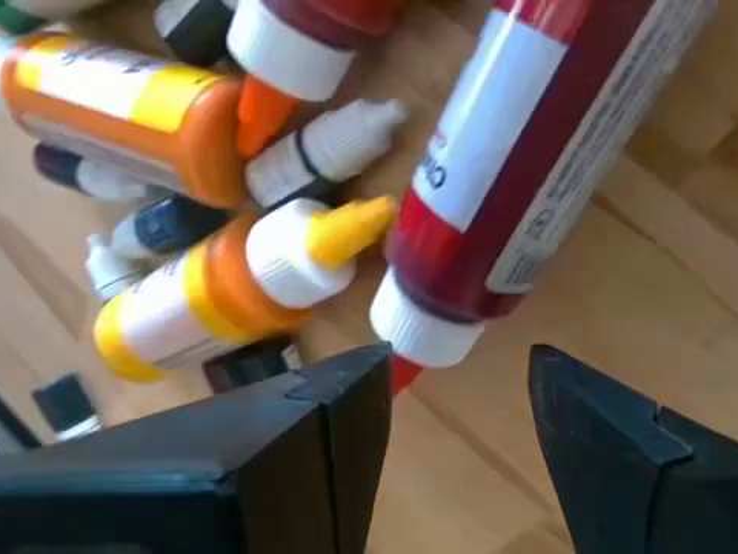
[INFO] the surface at <608, 360> distance from lens (cm): 12.1
[INFO] distance camera to the surface at <99, 114> (cm): 14.6
[INFO] estimated depth of the red bottle near <541, 146> (cm): 8.5
[INFO] farther-by the surface at <339, 331> vs the surface at <305, 236> (cm): 3.4
[INFO] the surface at <466, 365> depth from viewpoint (cm): 14.4
[INFO] farther-by the surface at <474, 433> vs the surface at <489, 46> (cm): 6.4
